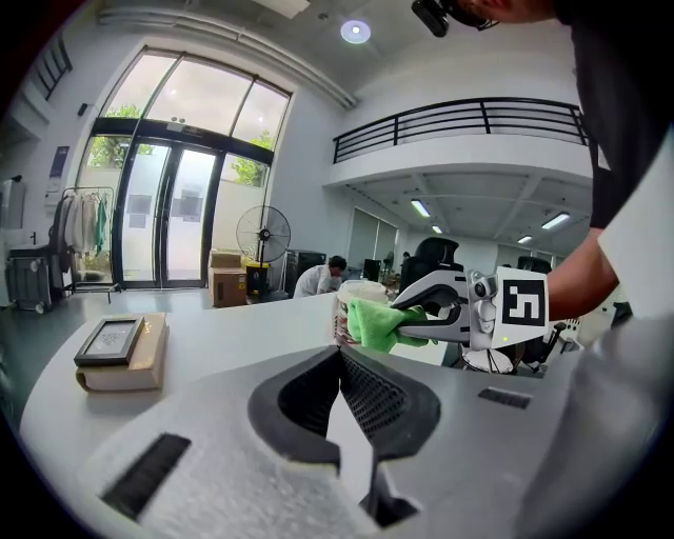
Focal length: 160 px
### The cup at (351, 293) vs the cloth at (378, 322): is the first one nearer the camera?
no

